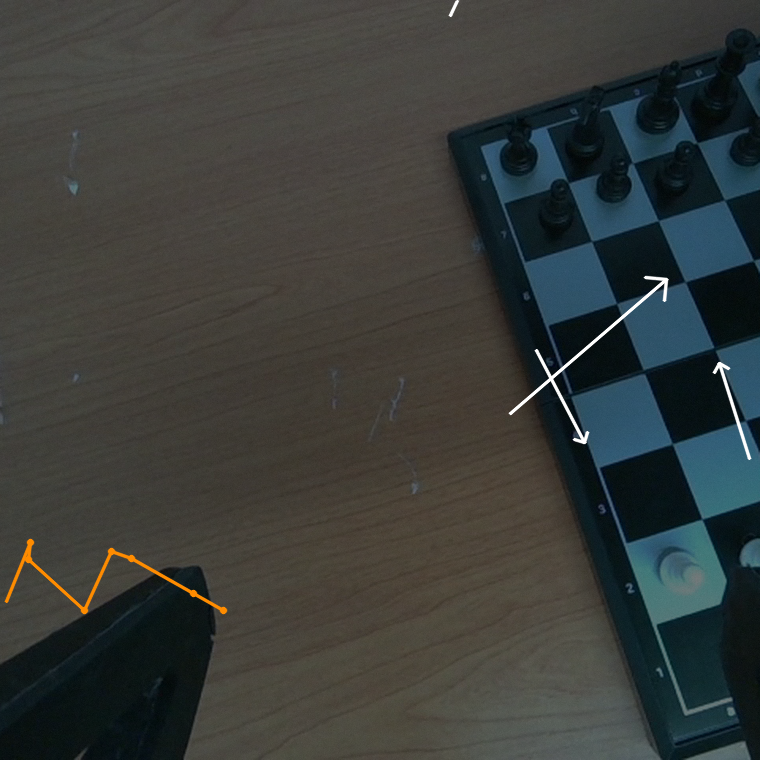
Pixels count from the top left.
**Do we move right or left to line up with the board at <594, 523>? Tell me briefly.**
Right, as far as I can tell.

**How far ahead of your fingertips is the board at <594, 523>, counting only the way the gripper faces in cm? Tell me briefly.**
Still 12.9cm.

